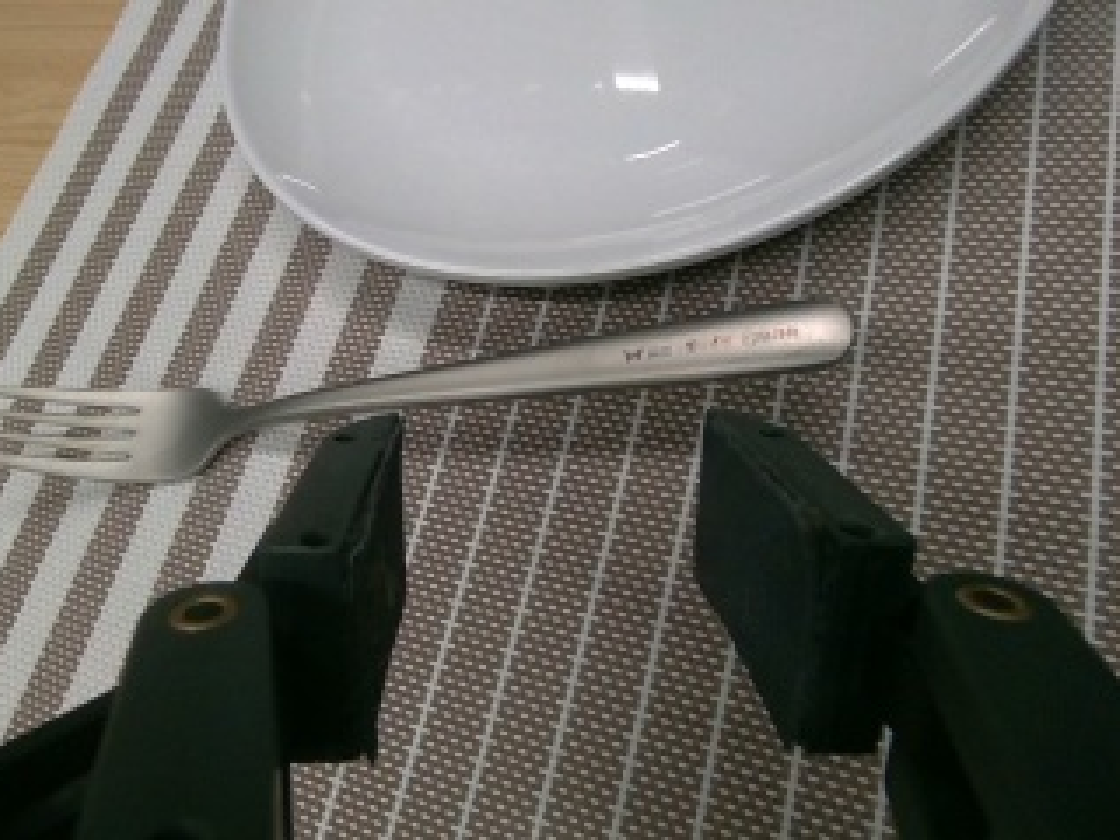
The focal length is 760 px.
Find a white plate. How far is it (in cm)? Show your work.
Pixel: (516, 141)
Opposite edges: (239, 141), (925, 141)
Size in the image = 925 - 239 = 686 px
Physical size: about 14.8 cm
Distance = focal length * physical size / size in the image = 760 * 14.8 / 686 = 16.4 cm
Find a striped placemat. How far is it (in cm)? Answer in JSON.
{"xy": [1020, 411], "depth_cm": 13.1}
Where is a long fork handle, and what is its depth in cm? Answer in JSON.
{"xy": [796, 337], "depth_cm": 12.7}
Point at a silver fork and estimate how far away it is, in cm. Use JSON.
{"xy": [124, 435], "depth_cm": 18.0}
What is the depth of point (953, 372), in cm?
13.7
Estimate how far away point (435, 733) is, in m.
0.14
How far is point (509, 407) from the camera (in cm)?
15.9
